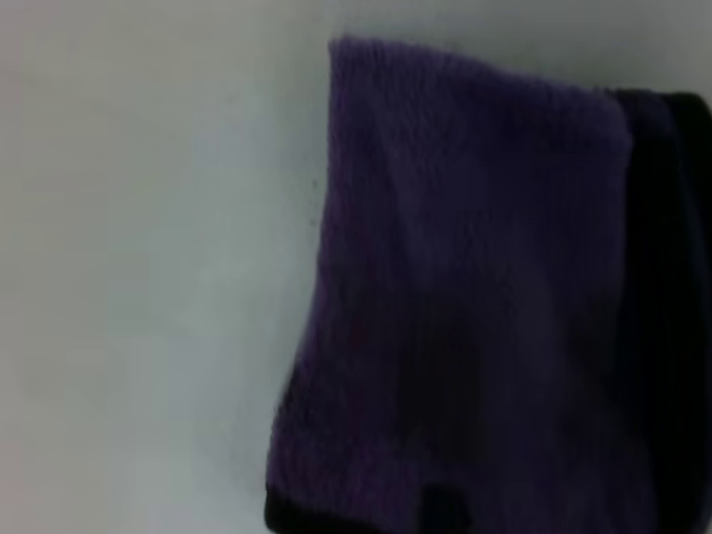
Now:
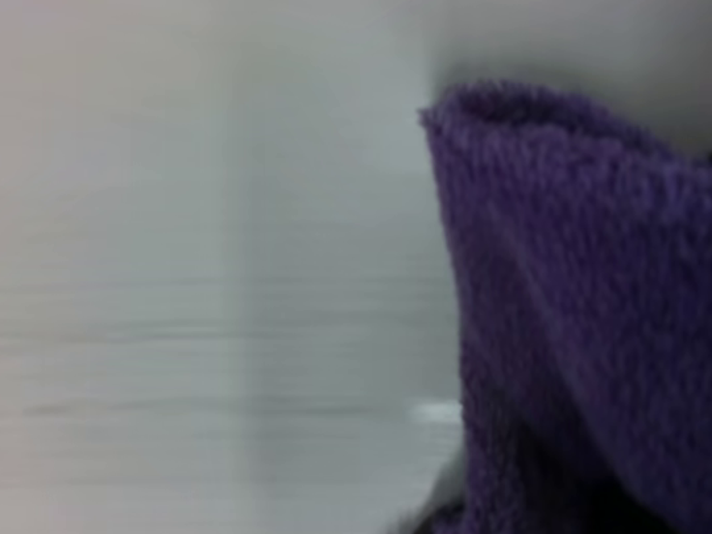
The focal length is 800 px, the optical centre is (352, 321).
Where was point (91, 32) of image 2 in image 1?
out of view
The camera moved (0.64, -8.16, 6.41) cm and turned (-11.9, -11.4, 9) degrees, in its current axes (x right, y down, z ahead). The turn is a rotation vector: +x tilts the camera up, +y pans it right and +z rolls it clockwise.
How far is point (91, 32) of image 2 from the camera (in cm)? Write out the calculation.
Same point in image 1: out of view, so can't triangulate
Depth ~ 11.4 cm
